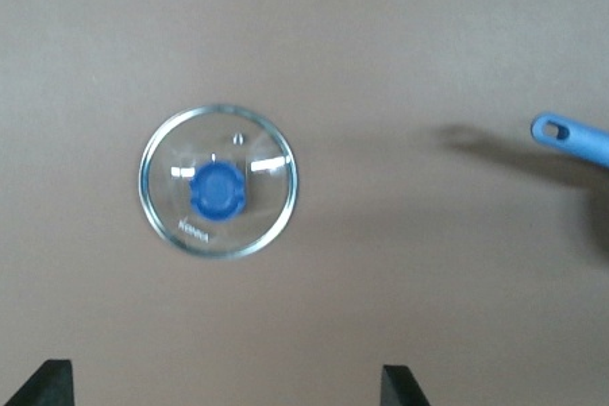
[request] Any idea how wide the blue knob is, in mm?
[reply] 54 mm.
